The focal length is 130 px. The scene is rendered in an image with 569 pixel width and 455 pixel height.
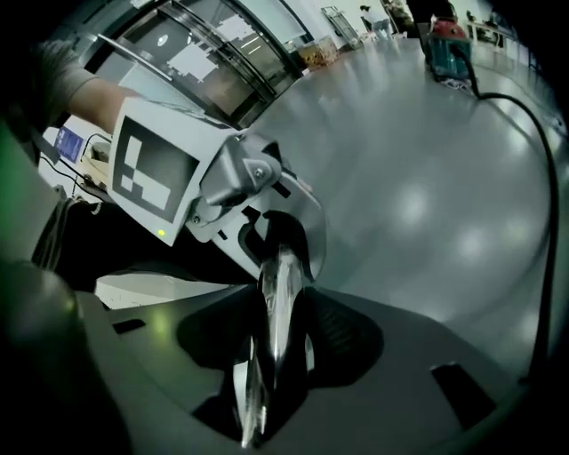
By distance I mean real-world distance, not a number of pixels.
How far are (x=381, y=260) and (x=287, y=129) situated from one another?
4.451 feet

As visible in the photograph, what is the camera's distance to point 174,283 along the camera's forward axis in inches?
52.79

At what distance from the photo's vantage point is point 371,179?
1.654 feet

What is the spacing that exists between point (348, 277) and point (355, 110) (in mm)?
1104

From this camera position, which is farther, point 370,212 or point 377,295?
point 370,212

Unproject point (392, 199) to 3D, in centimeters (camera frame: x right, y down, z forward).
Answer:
(42.6, -8.8, 42.2)

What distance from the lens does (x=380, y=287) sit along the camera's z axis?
13.44 inches

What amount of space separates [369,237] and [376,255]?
2.71 inches

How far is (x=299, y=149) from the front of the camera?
91.1cm

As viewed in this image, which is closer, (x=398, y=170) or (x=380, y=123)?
(x=398, y=170)

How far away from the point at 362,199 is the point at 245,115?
7.237 ft

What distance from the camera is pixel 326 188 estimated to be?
63.0 centimetres

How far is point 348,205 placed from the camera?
52.7 cm

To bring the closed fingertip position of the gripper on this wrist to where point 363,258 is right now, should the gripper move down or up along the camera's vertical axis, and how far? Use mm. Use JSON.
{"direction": "down", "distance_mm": 71}

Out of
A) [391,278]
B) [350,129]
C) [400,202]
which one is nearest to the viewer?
[391,278]

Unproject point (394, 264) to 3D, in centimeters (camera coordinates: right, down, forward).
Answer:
(36.4, 13.4, 34.5)

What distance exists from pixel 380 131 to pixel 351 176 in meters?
0.352

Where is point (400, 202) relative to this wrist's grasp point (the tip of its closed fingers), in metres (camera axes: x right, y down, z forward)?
(0.453, -0.129, 0.293)

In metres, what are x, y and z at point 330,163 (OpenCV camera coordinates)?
(0.275, -0.328, 0.682)

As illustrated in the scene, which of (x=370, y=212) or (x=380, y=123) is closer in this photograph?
(x=370, y=212)

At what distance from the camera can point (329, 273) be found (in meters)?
0.468

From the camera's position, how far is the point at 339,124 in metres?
0.772

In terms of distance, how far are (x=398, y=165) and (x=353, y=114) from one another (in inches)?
23.69

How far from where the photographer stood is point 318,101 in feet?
3.654

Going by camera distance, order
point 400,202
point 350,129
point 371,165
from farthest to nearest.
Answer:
point 350,129 → point 371,165 → point 400,202

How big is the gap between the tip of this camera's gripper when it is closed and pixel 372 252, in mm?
442
